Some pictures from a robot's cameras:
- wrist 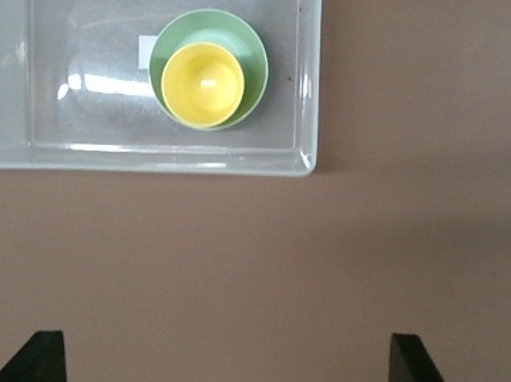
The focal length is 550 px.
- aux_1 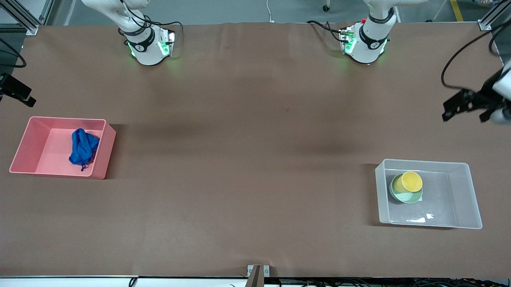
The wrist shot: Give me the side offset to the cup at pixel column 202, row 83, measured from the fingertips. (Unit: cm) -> 5 centimeters left.
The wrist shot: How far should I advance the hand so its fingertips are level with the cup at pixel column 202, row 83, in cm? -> About 37 centimeters.
